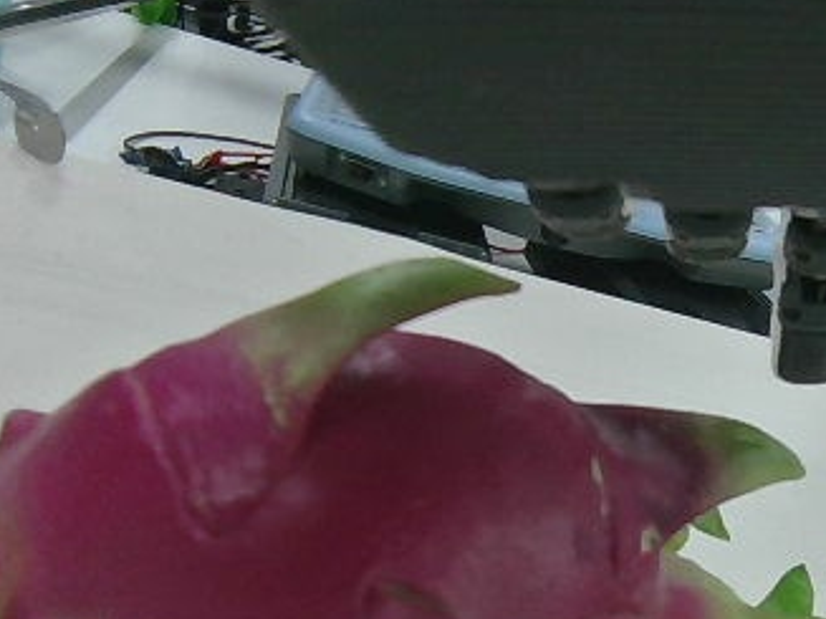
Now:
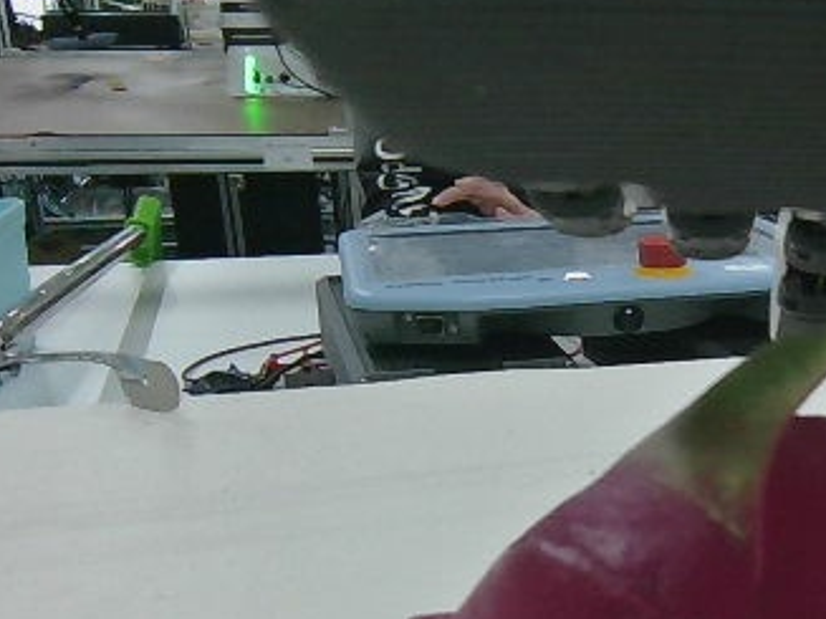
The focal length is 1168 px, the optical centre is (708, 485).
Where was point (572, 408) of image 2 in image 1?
hidden
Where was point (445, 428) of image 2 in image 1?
[309, 270]
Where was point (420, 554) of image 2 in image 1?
hidden
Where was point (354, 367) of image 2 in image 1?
[273, 187]
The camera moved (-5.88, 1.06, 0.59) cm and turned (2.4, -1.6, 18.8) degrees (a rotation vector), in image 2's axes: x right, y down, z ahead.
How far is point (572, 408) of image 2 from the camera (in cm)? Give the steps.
Match in image 1: hidden, so can't triangulate
Estimated depth ≈ 50.4 cm
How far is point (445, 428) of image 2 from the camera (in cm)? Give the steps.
Match in image 1: (309, 270)
Lens distortion: small
Without the rotation = (309, 270) rotated by (-2.4, 1.6, -18.8) degrees = (307, 454)
Shift in x = 307 - 445 = -138 px
Pixels from centre = 307 - 708 = -401 px
Depth = (focal length · move right - pixels from centre · move ahead) / shift = (1168 · (-5.88) - (-401) · 0.59) / (-138) = (-6867.84 - (-236.59)) / (-138) = -6631.25 / (-138) = 48.1 cm
